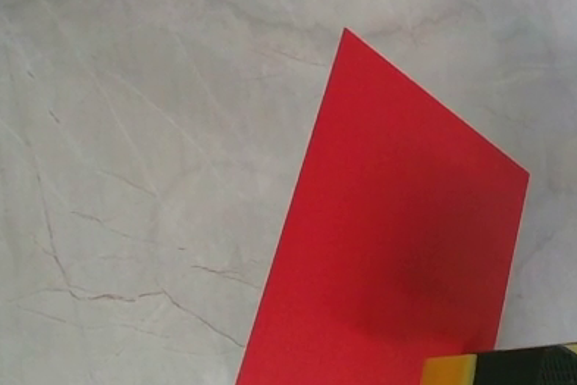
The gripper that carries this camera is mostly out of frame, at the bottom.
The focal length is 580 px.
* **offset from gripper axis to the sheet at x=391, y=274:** 7.2 centimetres right, then 11.0 centimetres down
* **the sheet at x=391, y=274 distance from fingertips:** 21.5 centimetres
